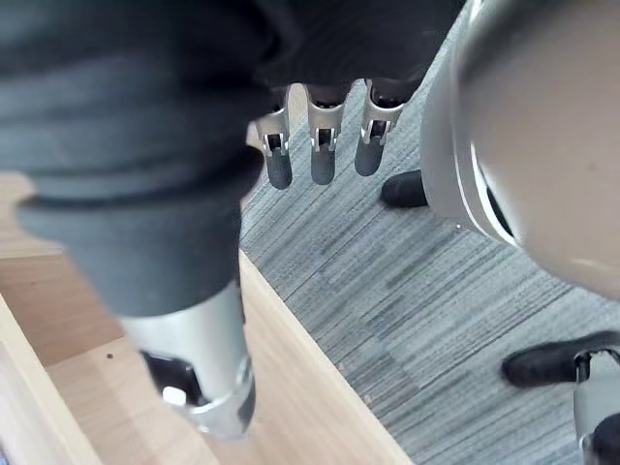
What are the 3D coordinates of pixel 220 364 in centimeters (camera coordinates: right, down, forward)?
(-2.0, 2.9, 7.1)

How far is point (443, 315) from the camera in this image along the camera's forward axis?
56.1 centimetres

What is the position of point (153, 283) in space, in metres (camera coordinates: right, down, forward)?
(-0.027, 0.007, 0.053)

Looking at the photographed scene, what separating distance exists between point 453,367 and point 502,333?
0.354 feet

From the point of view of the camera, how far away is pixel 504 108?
0.367ft

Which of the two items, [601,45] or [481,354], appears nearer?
[601,45]

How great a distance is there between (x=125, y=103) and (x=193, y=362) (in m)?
0.05

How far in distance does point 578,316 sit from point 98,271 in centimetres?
67.4

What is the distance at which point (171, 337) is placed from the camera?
63 millimetres

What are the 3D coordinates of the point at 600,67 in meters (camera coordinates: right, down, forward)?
(0.086, -0.051, 0.082)

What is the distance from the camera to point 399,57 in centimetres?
7.3

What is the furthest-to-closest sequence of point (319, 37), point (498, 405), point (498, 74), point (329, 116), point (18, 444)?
point (498, 405) → point (18, 444) → point (329, 116) → point (498, 74) → point (319, 37)

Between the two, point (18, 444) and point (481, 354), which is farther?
point (481, 354)

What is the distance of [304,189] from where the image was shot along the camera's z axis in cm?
64.1

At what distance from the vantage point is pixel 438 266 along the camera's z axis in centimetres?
55.7

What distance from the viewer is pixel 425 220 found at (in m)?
0.56

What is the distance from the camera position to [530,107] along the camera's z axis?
10.3cm

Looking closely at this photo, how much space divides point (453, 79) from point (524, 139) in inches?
1.91

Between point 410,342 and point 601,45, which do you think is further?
point 410,342

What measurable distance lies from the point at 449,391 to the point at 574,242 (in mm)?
562

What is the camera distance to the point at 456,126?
0.483 feet

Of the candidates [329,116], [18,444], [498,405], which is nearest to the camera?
[329,116]

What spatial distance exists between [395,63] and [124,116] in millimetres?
66
